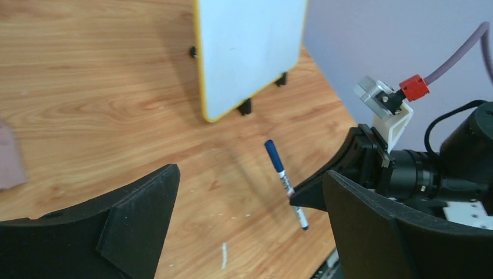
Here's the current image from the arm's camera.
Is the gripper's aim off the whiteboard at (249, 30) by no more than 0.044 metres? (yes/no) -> No
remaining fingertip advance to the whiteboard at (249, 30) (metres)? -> Roughly 0.313 metres.
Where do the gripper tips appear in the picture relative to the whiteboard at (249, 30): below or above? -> In the picture, the gripper tips are below the whiteboard at (249, 30).
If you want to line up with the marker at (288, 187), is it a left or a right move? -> Looks like right.
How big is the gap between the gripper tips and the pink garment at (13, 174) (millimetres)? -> Around 262 millimetres to the pink garment at (13, 174).
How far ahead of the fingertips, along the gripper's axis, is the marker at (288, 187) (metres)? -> Around 0.082 metres forward.
